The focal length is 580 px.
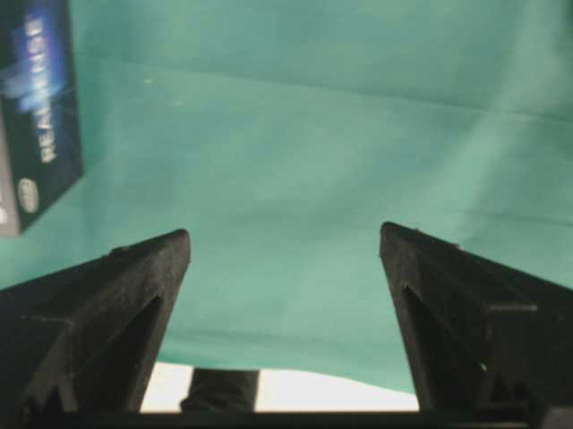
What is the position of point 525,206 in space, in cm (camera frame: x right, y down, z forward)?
(15.5, -1.0, 37.3)

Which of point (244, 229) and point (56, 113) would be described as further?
point (244, 229)

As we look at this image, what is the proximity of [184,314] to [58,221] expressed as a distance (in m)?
0.12

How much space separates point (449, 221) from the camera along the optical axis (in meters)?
0.39

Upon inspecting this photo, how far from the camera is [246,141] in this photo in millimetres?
381

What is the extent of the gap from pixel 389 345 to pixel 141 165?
224mm

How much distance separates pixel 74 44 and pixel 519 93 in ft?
0.90

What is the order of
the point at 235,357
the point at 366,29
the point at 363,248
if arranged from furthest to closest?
the point at 235,357
the point at 363,248
the point at 366,29

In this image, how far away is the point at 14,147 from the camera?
0.31 meters

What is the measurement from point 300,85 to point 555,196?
0.17 metres

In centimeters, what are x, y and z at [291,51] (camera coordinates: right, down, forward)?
(0.5, -10.3, 35.1)

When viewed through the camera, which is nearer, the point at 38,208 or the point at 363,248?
the point at 38,208

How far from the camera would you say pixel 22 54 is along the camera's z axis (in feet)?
1.02

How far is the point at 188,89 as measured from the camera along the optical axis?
0.37 meters

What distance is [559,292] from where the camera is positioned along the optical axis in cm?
9.9

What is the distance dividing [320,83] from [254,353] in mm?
220

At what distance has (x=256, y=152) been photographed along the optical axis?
38.3 centimetres

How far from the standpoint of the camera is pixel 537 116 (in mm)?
347

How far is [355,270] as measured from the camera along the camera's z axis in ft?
1.35

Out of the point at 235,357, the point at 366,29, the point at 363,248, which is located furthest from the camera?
the point at 235,357

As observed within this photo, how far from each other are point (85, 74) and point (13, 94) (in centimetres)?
7.5

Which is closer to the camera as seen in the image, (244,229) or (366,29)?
(366,29)

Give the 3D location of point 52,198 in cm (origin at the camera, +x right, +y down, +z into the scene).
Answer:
(-14.3, -1.4, 36.2)
